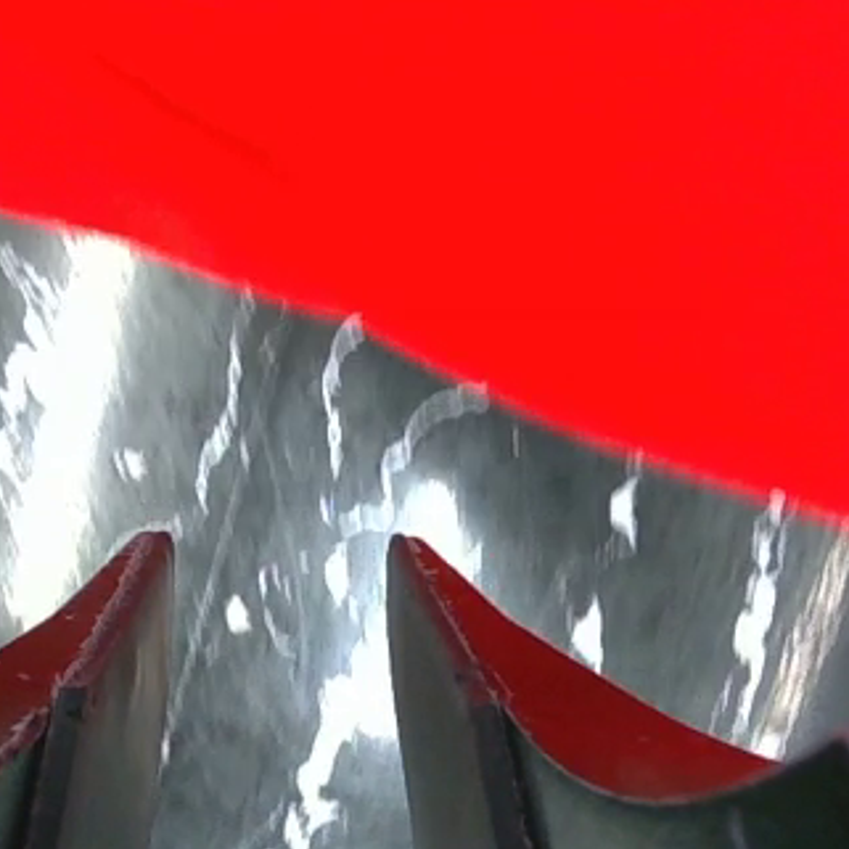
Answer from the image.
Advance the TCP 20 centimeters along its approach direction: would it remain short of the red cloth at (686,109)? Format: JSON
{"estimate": false}
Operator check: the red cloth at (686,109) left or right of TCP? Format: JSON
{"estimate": "right"}
